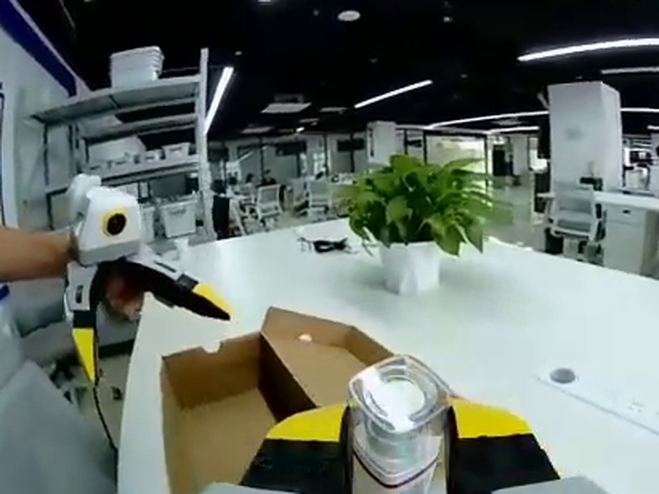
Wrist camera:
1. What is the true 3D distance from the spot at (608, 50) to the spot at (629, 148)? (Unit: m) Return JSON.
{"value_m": 2.507}
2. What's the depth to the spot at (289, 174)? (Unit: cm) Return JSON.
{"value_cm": 632.0}
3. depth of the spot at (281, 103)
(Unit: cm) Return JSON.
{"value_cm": 579.1}
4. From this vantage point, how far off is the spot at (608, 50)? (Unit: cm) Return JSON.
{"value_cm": 277.7}
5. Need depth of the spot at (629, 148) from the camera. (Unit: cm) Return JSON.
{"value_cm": 422.4}
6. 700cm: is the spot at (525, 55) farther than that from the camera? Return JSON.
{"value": false}
